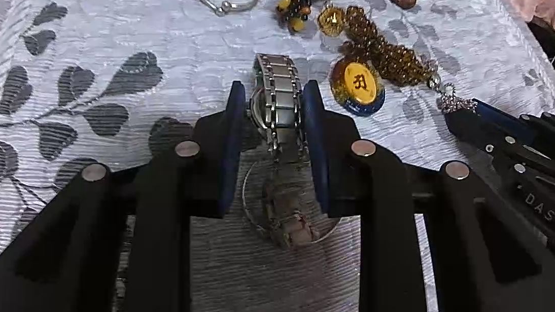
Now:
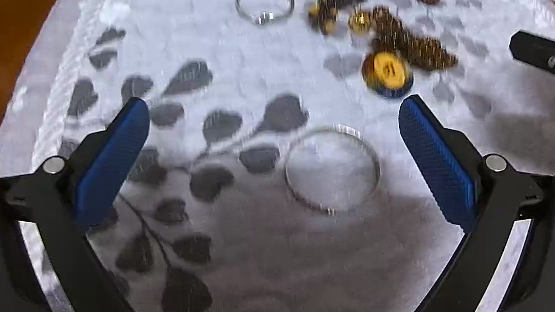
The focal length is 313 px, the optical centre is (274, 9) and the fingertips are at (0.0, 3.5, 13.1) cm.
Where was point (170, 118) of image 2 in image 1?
[112, 124]
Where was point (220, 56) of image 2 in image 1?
[172, 48]
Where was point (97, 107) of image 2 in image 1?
[30, 103]
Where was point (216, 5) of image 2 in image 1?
out of view
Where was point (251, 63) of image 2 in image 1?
[207, 60]
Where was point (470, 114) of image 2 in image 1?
[438, 137]
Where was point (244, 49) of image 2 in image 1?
[200, 43]
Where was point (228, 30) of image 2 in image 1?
[183, 16]
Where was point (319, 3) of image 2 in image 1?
out of view
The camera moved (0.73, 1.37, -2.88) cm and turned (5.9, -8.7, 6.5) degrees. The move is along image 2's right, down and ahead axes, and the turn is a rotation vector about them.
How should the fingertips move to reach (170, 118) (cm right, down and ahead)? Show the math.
In image 1: (112, 124)
Lens distortion: too large to triangulate
Depth by eye: about 15.3 cm
Right of the camera: about -5.5 cm
Down from the camera: about 5.9 cm
From the fingertips = (right, down, depth) - fingertips = (-5.5, 5.9, 15.3) - (0.0, 3.5, 13.1) = (-5.5, 2.4, 2.2) cm
Between the fingers? no
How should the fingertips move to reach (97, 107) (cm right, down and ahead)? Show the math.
In image 1: (30, 103)
Lens distortion: too large to triangulate
Depth by eye: about 15.0 cm
Right of the camera: about -10.1 cm
Down from the camera: about 5.6 cm
From the fingertips = (right, down, depth) - fingertips = (-10.1, 5.6, 15.0) - (0.0, 3.5, 13.1) = (-10.1, 2.1, 1.9) cm
Between the fingers? no
